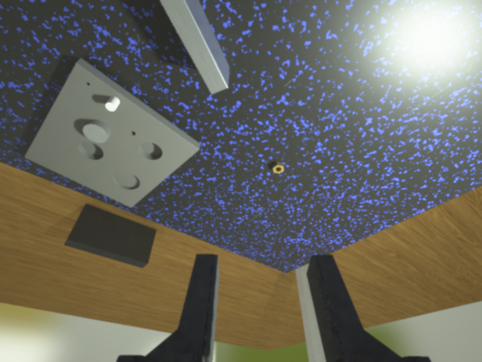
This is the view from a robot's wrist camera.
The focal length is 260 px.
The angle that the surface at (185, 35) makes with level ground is 0 deg.
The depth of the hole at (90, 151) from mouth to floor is 1 centimetre.
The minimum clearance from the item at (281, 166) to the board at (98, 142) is 12 centimetres.
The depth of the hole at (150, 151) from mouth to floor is 1 centimetre.
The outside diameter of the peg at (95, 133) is 3 centimetres.
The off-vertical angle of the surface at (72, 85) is 90 deg.
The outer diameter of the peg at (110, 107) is 1 centimetre.
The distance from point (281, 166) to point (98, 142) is 27 centimetres.
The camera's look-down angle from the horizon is 43 deg.
